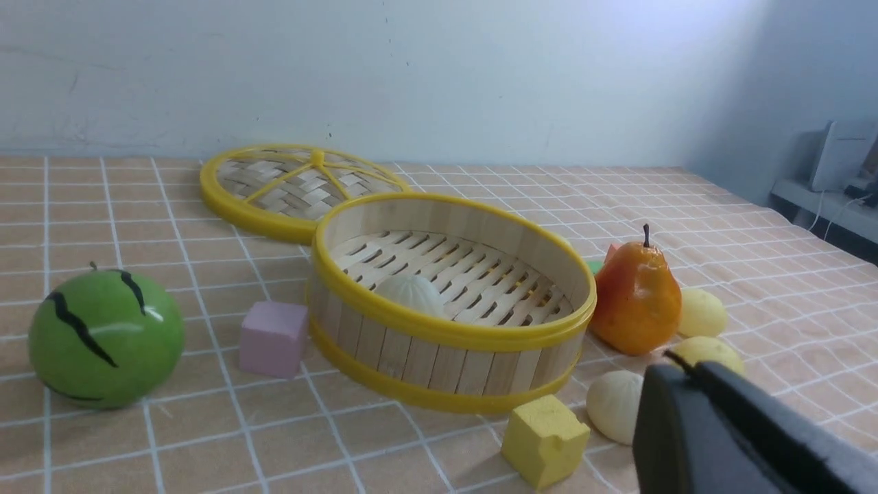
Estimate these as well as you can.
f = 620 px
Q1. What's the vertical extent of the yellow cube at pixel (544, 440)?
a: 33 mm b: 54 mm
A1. a

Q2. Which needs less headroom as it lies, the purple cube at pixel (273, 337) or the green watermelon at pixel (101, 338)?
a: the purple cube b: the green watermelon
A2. a

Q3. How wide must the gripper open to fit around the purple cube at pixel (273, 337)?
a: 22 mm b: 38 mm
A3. b

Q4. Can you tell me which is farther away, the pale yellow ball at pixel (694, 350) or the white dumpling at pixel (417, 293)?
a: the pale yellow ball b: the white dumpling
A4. a

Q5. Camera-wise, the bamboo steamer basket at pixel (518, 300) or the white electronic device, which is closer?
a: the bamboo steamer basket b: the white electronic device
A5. a

